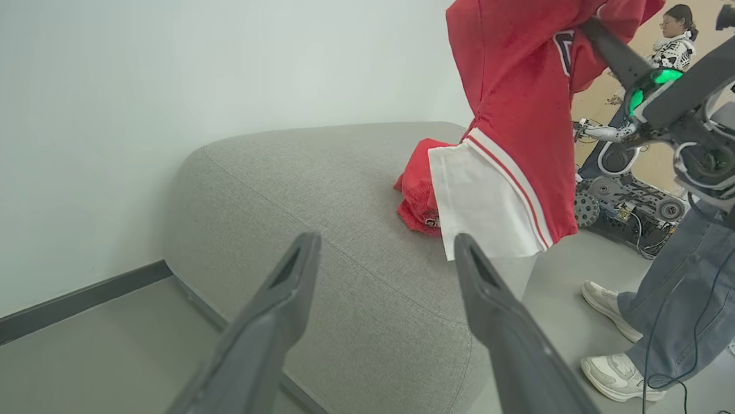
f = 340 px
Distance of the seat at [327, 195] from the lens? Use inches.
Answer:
19.1
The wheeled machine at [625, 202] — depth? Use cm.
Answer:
179.3
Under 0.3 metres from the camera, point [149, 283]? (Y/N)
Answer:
N
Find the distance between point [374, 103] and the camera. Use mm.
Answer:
965
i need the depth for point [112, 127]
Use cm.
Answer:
49.1
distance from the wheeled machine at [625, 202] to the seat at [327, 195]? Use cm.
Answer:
199.6
